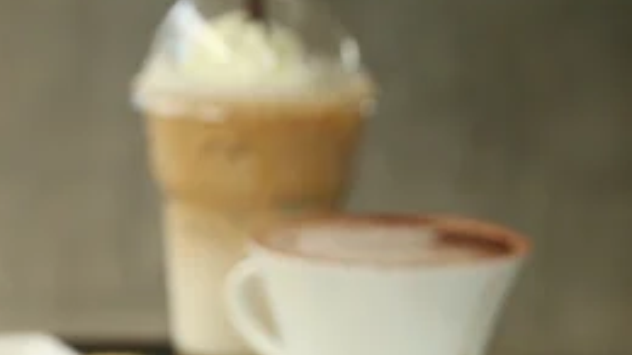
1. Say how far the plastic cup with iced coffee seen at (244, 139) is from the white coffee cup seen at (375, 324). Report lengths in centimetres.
about 13.2cm
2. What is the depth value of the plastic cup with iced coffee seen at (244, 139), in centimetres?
about 95.5cm
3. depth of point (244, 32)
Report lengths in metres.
about 0.966m
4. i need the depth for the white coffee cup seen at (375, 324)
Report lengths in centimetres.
about 85.4cm
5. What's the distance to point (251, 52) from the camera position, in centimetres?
about 95.9cm
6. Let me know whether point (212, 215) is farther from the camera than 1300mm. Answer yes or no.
no
